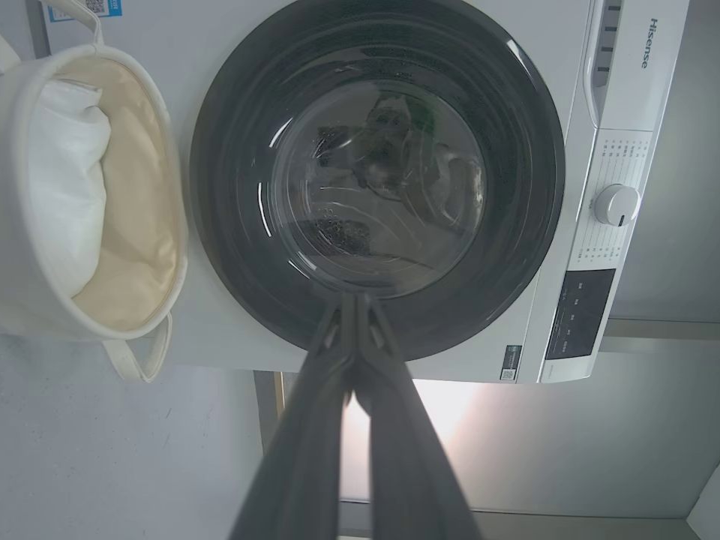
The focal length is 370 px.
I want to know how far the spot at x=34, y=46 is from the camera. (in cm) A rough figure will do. It's roughly 39 cm from the lens.
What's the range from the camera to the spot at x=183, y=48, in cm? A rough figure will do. Close to 46 cm.
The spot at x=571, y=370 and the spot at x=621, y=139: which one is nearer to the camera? The spot at x=621, y=139 is closer to the camera.
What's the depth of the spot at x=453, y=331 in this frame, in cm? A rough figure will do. It's roughly 54 cm from the lens.
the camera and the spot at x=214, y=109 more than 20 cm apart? yes
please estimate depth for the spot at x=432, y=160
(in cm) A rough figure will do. It's roughly 51 cm from the lens.
